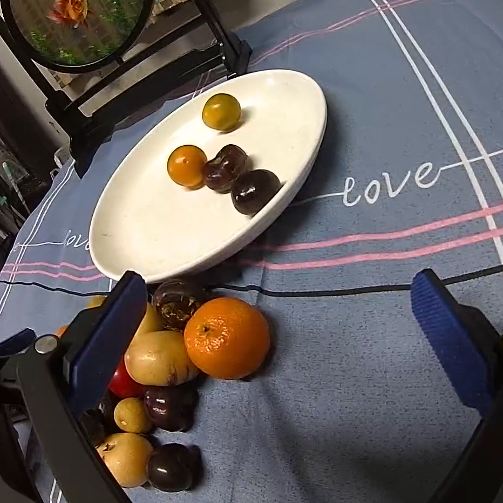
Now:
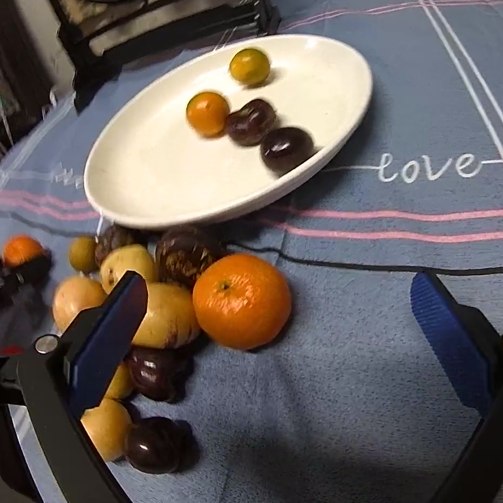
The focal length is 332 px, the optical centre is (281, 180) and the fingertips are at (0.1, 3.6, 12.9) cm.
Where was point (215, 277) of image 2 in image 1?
[198, 321]
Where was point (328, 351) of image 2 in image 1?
[306, 373]
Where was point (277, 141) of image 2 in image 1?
[243, 186]
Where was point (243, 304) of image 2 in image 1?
[222, 341]
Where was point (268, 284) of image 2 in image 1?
[243, 322]
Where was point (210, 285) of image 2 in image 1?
[195, 329]
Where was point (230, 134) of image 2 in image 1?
[208, 183]
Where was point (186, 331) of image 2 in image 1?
[184, 371]
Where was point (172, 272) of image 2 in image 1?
[169, 320]
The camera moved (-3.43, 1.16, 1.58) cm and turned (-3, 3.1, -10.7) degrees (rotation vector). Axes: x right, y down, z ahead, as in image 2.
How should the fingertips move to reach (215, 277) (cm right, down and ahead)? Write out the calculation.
Same point in image 1: (198, 321)
Lens distortion: too large to triangulate
Depth ≈ 14.2 cm
Right of the camera ≈ -2.9 cm
Down from the camera ≈ 4.3 cm
From the fingertips = (right, down, depth) − fingertips = (-2.9, 4.3, 14.2) − (0.1, 3.6, 12.9) = (-3.0, 0.7, 1.3) cm
Between the fingers? maybe
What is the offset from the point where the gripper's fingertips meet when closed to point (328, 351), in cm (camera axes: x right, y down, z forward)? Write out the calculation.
Same point in image 1: (306, 373)
Lens distortion: too large to triangulate
Depth ≈ 13.6 cm
Right of the camera ≈ 2.1 cm
Down from the camera ≈ 7.7 cm
From the fingertips = (right, down, depth) − fingertips = (2.1, 7.7, 13.6) − (0.1, 3.6, 12.9) = (2.0, 4.1, 0.7) cm
Between the fingers? no
